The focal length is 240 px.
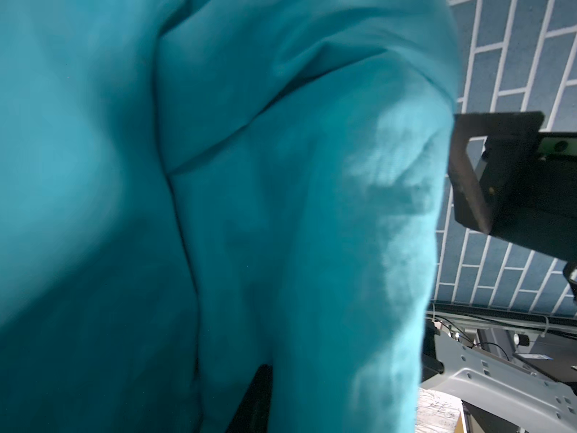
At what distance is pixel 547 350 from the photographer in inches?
21.56

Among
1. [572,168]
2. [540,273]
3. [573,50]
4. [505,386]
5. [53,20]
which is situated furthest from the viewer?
[540,273]

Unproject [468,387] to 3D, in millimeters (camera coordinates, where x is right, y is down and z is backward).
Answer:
(215, 191, -269)

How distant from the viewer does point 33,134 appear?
0.054m

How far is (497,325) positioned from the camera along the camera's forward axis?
1.806 feet

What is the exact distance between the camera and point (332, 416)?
0.211 feet

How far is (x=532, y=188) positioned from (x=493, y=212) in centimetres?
2.4

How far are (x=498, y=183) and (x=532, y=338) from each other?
0.686 metres

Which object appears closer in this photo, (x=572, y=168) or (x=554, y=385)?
(x=572, y=168)

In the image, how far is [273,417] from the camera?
65 millimetres

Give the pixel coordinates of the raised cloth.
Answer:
[261, 209]

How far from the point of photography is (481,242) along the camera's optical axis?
49.7 centimetres

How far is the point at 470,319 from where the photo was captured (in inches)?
22.32

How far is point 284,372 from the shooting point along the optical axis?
76 millimetres

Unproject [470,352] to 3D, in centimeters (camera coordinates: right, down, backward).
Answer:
(23.0, 16.1, -28.7)

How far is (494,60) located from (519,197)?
377 mm

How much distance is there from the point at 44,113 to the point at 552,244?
0.690 feet

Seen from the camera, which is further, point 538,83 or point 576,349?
point 576,349
